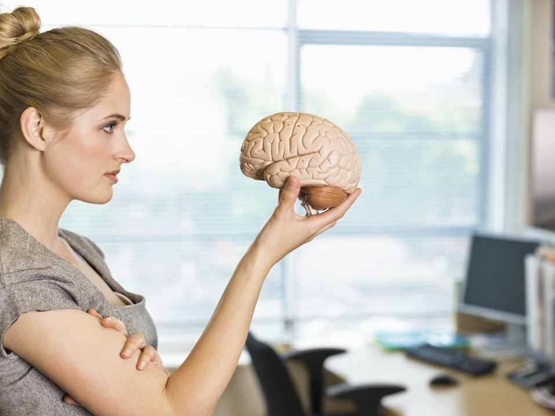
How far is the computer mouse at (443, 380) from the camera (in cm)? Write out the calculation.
Opposite edges: (429, 382), (458, 382)
Actual size ≈ 11.0 cm
Size in the image = 458 − 429 = 29 px
Focal length ≈ 690 px
Distance = focal length × actual size / size in the image = 690 × 11.0 / 29 = 261.7 cm
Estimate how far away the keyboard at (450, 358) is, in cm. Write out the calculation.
Opposite edges: (407, 348), (491, 373)
Actual size ≈ 36.5 cm
Size in the image = √((491 − 407)² + (373 − 348)²) = 88 px
Distance = focal length × actual size / size in the image = 690 × 36.5 / 88 = 286.2 cm
